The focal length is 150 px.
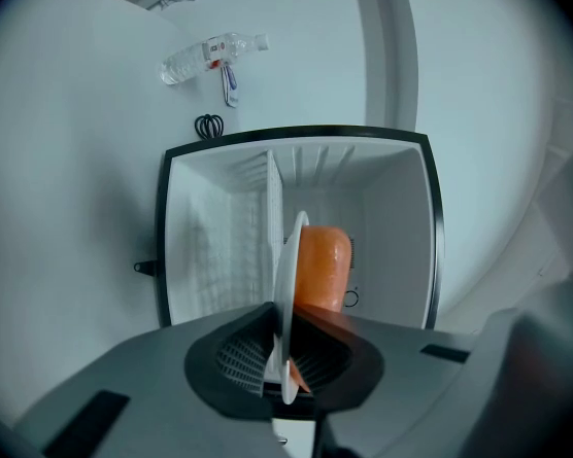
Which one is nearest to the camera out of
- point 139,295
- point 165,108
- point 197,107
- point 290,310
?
point 290,310

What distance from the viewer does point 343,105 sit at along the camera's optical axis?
1.791 ft

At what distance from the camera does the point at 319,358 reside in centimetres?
7.0

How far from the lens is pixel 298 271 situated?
0.112 meters

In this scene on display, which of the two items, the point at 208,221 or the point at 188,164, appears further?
the point at 208,221

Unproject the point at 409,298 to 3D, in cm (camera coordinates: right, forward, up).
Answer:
(21.1, 21.6, -11.9)

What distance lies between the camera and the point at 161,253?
0.213 meters

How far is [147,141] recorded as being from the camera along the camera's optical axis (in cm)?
19.8

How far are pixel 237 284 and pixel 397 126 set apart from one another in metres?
0.910

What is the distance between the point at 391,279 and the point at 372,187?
8.49 inches

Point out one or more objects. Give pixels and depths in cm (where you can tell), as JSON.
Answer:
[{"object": "plastic bottle", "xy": [209, 54]}, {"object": "plate", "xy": [290, 261], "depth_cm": 10.1}, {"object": "orange food", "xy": [323, 265], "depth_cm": 11.2}]

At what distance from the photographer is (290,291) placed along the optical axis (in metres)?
0.097

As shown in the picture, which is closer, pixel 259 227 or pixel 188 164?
pixel 188 164

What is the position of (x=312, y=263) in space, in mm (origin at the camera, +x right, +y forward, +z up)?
(19, 112, -26)

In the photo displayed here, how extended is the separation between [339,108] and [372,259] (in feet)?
2.052

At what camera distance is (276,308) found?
0.102 metres

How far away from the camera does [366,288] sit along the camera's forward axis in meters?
0.376

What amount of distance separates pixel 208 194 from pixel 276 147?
19.5 centimetres
